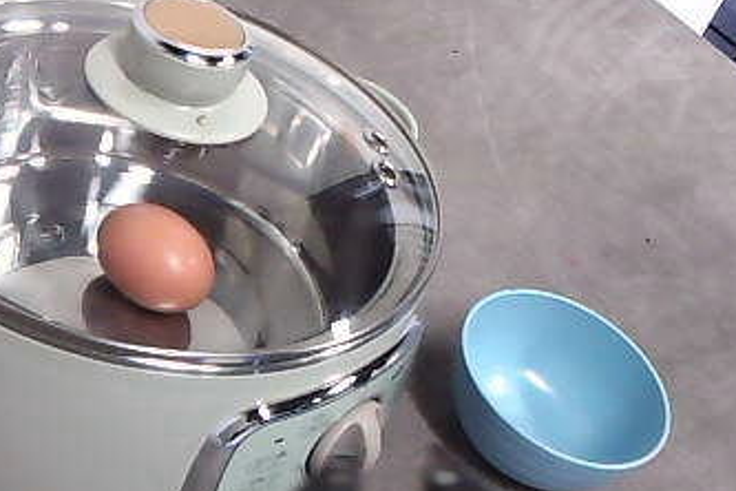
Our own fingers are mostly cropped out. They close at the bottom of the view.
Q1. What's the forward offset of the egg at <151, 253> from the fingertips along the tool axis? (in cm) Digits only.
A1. 29.8

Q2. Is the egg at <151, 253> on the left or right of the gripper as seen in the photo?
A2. left

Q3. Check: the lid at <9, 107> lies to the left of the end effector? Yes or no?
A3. yes

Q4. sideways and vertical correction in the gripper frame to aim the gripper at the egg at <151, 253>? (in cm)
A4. left: 10.5; down: 7.2

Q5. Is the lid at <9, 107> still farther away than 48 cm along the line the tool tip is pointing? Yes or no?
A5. no

